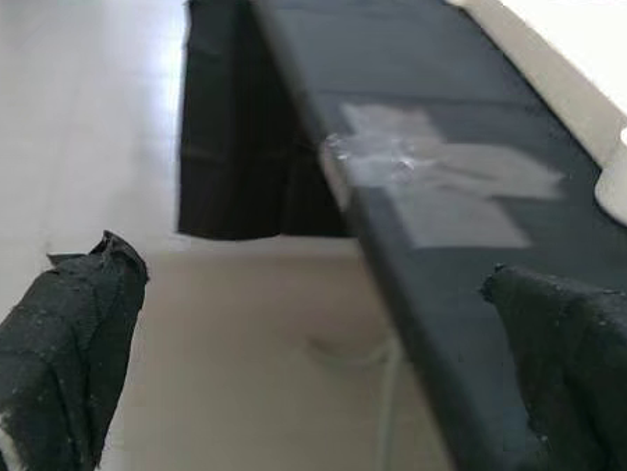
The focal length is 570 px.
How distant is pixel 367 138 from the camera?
358mm

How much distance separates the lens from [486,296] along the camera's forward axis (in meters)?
0.108

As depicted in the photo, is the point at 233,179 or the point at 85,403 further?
the point at 233,179

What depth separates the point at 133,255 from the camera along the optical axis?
96 mm

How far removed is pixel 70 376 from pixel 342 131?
0.308 m

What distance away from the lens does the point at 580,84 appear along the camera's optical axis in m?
0.407

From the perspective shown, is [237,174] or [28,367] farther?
[237,174]

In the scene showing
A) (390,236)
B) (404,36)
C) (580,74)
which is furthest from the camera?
(404,36)

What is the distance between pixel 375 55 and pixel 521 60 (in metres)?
0.131

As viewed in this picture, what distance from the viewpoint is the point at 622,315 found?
77 mm

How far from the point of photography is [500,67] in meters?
0.518

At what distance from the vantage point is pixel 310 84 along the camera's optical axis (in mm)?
417

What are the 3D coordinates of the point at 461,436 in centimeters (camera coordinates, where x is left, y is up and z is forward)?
(-4.9, -6.7, 19.5)

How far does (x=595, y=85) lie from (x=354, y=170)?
0.635 ft

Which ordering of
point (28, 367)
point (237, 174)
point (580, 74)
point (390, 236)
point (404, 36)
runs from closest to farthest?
point (28, 367) < point (390, 236) < point (580, 74) < point (404, 36) < point (237, 174)

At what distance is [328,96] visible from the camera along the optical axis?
0.402 m

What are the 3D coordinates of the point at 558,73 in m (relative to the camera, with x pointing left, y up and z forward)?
(-0.189, 0.126, 0.439)

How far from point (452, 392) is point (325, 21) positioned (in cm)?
43.2

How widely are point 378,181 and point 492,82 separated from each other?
0.222 m

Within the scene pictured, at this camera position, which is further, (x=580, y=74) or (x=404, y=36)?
(x=404, y=36)

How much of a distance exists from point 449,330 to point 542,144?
0.221m

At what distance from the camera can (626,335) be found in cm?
7.4

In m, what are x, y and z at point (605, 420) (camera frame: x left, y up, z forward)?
(-0.037, -0.023, 0.075)
